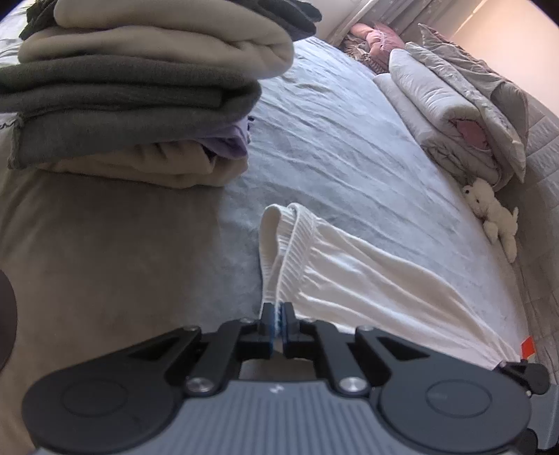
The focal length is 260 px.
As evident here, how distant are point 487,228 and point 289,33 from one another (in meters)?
0.82

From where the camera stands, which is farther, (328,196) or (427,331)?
(328,196)

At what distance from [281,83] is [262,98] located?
0.11m

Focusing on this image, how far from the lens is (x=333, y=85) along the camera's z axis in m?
0.58

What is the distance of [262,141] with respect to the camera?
28.8cm

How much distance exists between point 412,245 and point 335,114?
294 mm

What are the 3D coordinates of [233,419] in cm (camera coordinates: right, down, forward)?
(-0.9, 3.6, 4.6)

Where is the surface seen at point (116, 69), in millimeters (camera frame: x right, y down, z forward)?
(-84, -93, 95)

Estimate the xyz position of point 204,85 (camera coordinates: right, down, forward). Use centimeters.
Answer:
(-4.1, -9.2, 12.5)

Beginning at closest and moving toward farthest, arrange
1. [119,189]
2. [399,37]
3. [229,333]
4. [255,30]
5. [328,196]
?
[229,333] < [255,30] < [119,189] < [328,196] < [399,37]

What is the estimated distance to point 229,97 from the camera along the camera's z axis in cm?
13.4

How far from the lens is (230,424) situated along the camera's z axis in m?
0.04

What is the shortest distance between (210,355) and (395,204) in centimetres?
37.7

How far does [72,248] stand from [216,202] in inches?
4.75

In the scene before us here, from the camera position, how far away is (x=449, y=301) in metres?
0.27

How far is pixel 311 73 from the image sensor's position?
0.55 metres

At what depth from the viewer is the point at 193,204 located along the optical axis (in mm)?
199

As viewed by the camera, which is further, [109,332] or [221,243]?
[221,243]

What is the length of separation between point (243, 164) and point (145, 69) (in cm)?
10.8

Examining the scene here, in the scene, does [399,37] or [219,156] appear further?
[399,37]

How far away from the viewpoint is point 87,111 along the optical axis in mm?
98

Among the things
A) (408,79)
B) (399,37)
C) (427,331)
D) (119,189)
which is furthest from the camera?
(399,37)

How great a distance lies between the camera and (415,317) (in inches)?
9.24
